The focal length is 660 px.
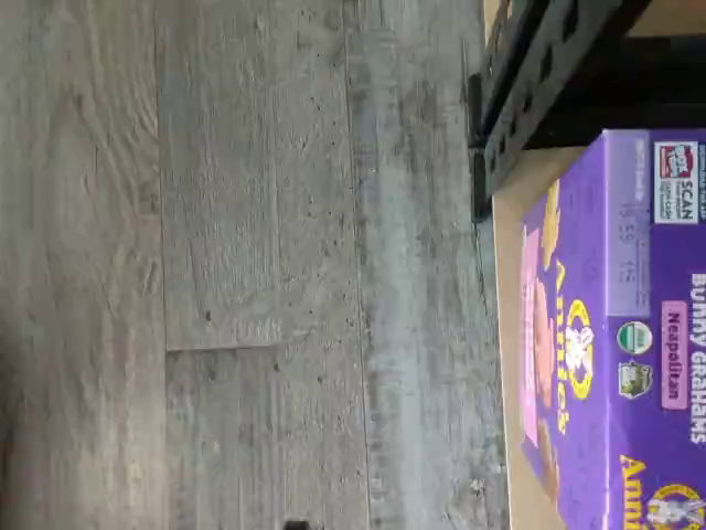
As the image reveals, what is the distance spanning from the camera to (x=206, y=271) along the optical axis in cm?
49.0

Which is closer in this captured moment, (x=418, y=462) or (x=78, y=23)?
(x=418, y=462)

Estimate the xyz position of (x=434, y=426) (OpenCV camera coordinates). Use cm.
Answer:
(5.1, 10.6, 47.2)

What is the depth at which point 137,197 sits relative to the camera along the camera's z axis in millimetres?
497

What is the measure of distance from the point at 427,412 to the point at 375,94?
23.6 cm

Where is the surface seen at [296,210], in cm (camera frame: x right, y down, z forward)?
(-4.9, -4.9, 49.1)

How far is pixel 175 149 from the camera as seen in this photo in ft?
1.637

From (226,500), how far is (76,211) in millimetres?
239

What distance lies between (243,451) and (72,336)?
0.152 metres

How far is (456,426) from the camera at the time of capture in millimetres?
471

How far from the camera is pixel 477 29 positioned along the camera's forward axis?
1.640 feet

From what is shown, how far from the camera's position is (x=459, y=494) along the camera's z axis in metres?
0.468

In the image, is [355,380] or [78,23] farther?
[78,23]

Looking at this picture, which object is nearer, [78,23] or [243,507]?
[243,507]

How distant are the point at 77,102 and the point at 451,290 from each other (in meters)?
0.315

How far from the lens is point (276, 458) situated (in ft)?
1.563

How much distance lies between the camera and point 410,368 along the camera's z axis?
47.6 cm

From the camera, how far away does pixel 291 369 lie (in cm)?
48.1

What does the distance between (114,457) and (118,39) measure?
0.313 m

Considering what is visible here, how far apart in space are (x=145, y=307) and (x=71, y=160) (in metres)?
0.125

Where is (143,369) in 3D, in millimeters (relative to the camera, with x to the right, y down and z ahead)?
(-160, 67, 487)
